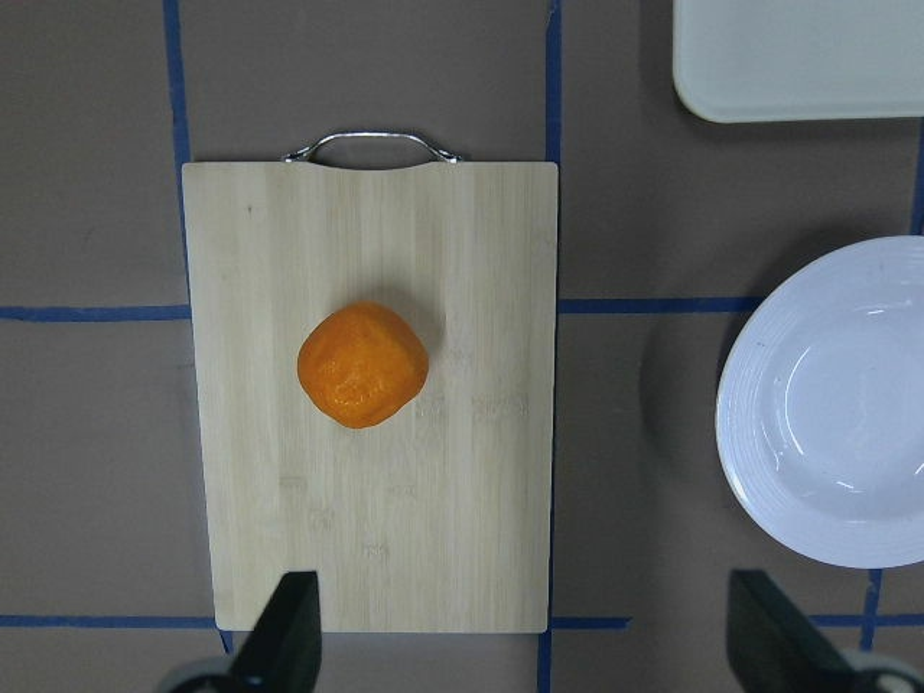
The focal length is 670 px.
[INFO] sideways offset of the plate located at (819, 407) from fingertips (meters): 0.226 to the right
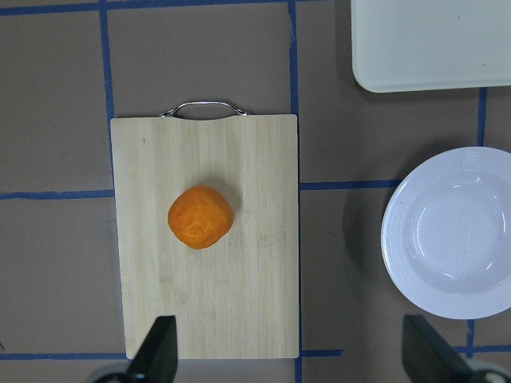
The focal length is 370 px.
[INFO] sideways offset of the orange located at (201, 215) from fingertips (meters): 0.079 to the left
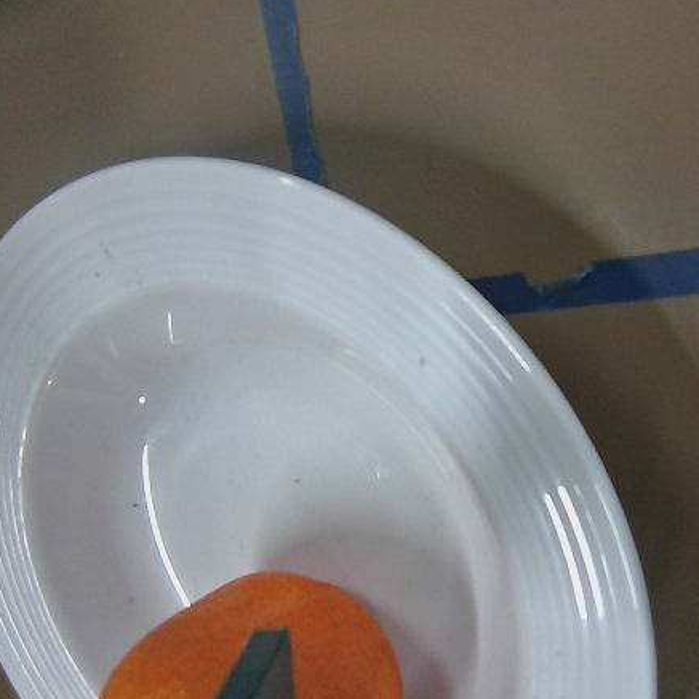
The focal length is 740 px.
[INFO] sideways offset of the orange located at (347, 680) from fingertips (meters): 0.038 to the left
